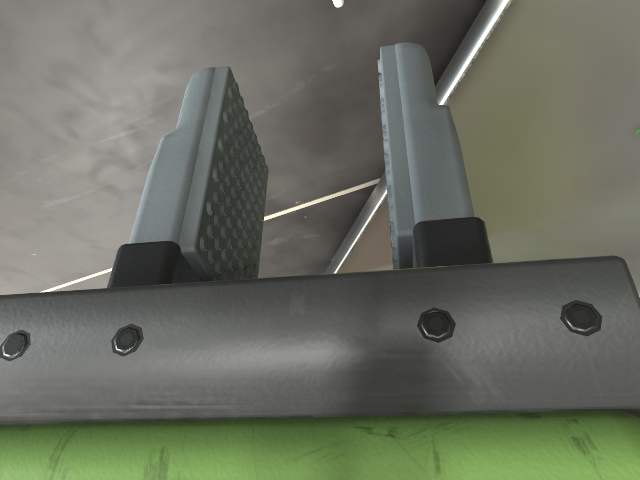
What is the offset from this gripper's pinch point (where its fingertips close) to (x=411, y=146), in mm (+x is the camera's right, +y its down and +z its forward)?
(18, 15, -38)

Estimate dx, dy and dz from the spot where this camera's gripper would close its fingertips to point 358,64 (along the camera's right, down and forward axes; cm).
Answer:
(1.9, -5.0, 10.0)

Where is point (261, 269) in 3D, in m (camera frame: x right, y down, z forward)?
(-0.047, 0.024, 0.389)

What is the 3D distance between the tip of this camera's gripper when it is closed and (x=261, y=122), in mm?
138

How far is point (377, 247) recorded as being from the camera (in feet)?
1.112

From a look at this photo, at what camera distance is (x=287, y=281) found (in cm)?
7.0

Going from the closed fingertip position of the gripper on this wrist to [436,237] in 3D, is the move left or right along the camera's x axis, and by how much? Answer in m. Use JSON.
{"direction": "right", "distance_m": 0.019}

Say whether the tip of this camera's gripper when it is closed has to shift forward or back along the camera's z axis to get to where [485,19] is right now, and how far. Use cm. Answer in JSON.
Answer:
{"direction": "forward", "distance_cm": 5.9}

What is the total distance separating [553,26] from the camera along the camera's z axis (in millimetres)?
198

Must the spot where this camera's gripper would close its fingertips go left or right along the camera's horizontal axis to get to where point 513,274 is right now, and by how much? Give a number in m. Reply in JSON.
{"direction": "right", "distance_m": 0.027}

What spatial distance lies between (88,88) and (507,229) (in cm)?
26.0

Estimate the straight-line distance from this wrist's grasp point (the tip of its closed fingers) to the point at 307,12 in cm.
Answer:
10.2

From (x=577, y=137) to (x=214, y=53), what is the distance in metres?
0.186

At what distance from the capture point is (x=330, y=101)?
24.6cm

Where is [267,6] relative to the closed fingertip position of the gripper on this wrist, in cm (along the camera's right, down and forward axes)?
(-2.1, -6.6, 7.7)

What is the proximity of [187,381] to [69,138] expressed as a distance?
25.2 cm

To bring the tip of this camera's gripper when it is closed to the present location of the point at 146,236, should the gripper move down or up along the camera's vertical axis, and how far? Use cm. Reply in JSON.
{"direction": "down", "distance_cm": 3.2}

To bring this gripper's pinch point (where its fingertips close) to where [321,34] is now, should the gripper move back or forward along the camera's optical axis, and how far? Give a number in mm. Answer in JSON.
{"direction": "forward", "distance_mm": 88}

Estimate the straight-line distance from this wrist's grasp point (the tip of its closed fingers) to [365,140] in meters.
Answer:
0.145

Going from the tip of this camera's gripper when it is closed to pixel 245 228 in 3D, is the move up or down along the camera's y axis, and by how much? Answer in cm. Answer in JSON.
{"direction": "down", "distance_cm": 3.0}
